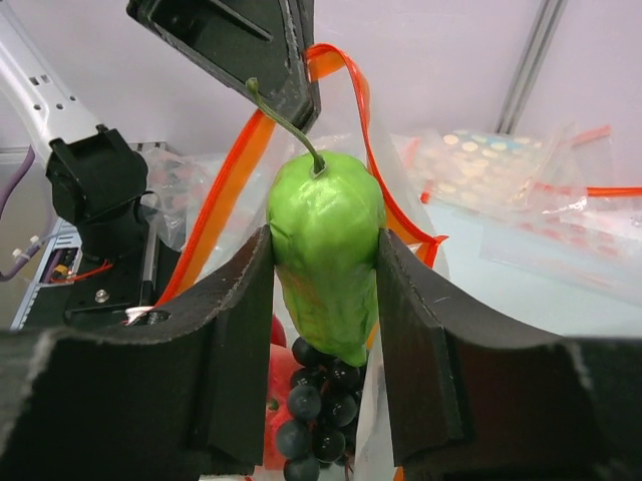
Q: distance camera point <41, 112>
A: 0.392 m
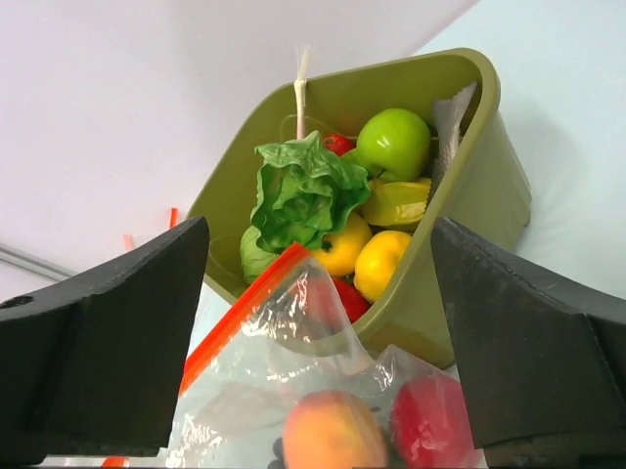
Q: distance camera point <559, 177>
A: 0.400 m
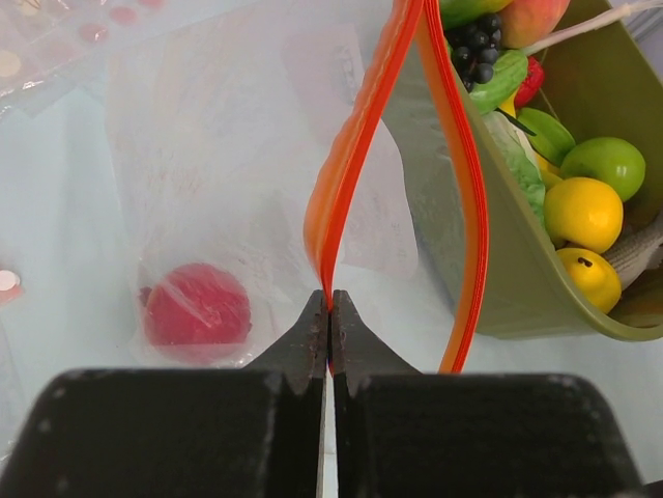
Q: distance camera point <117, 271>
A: 0.347 m
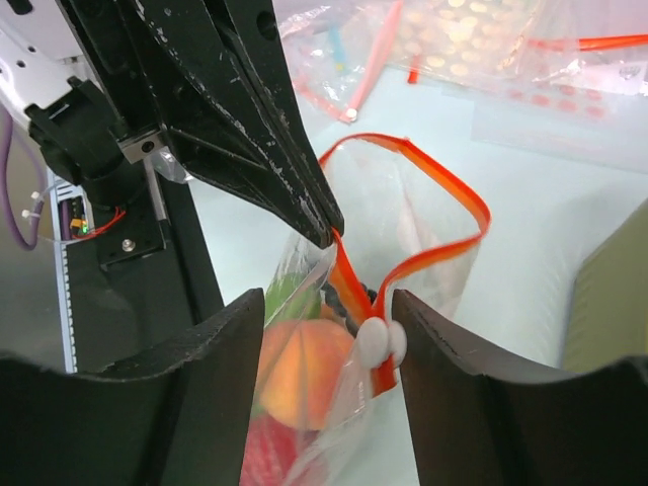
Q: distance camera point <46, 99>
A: 0.364 m
